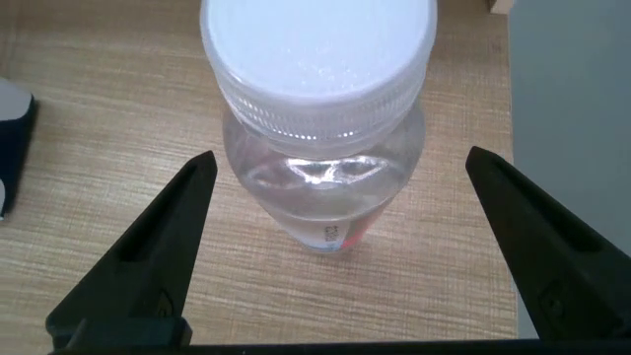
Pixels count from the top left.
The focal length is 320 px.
Prompt: What's the distance to the surface at 104,37 from the camera position? Tell me briefly.
Response: The depth is 31cm.

Prompt: Report the point-to-point distance between the surface at 52,163 and the surface at 175,55. Tell me briefly.
Response: I'd say 14cm.

Prompt: The surface at 599,249 and the surface at 104,37: distance? Tell me briefly.
Response: Estimated: 39cm.

Prompt: Work out how far the surface at 52,163 is from the camera's viewpoint. Tell me briefly.
Response: The surface at 52,163 sits about 27cm away.

Prompt: Find the depth of the surface at 175,55. Tell me briefly.
Response: Roughly 30cm.

